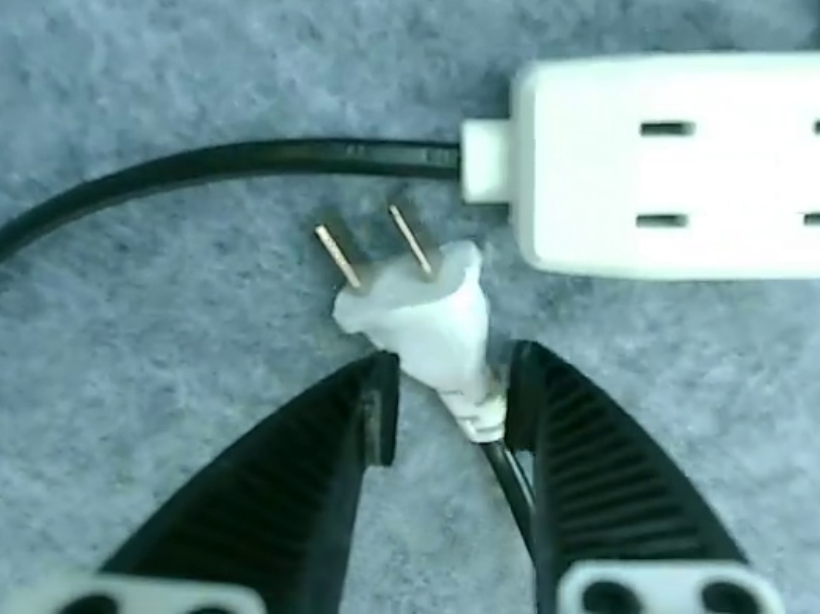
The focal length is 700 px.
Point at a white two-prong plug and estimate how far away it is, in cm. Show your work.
Location: (416, 302)
Edge pixels: (367, 338), (488, 312)
Span in pixels = sqrt((488 - 367)^2 + (338 - 312)^2) = 124 px
Actual span ≈ 2.1 cm
Depth = focal length * actual span / span in pixels = 700 * 2.1 / 124 = 11.9 cm
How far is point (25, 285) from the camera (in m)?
0.12
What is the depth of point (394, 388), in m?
0.11
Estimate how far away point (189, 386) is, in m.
0.13
